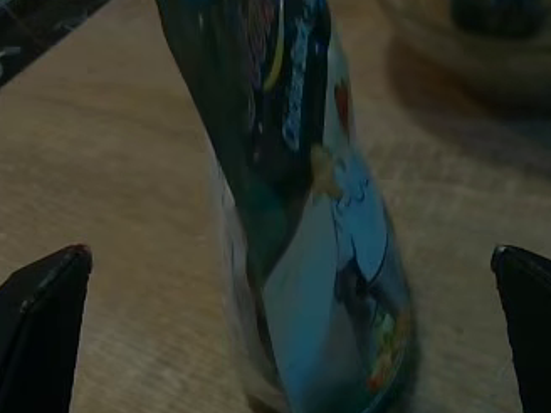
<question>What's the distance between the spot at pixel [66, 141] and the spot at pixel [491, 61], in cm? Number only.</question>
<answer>19.0</answer>
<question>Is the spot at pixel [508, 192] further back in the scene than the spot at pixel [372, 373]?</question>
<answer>yes</answer>
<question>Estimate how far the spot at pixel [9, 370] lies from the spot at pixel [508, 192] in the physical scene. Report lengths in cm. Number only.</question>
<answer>19.9</answer>
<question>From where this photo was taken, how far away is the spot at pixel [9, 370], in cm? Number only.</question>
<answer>7.3</answer>
